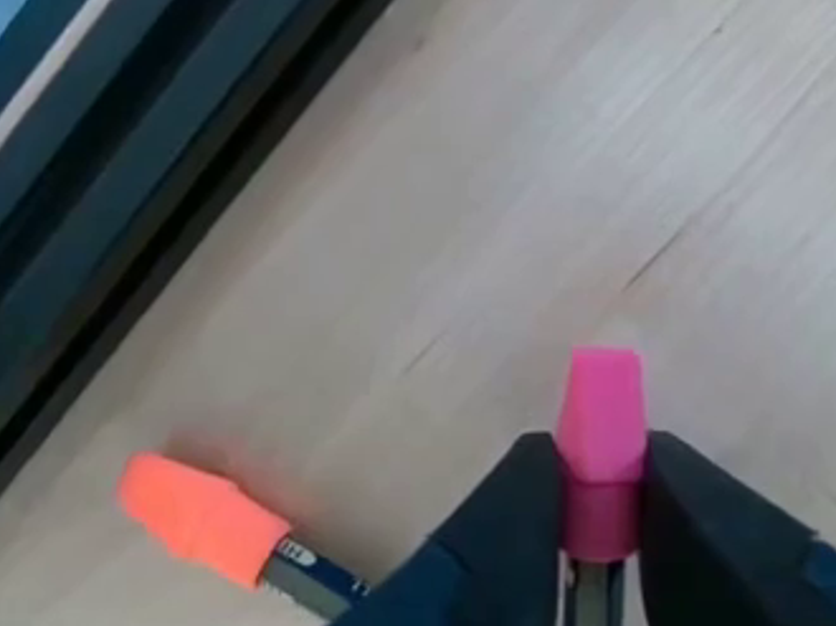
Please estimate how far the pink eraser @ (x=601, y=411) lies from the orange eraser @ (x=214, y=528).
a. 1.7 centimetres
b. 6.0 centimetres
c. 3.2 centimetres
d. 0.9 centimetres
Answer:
b
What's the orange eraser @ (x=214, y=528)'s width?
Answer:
1.2 centimetres
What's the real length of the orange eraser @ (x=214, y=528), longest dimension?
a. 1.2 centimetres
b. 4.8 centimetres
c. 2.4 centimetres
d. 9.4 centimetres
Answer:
c
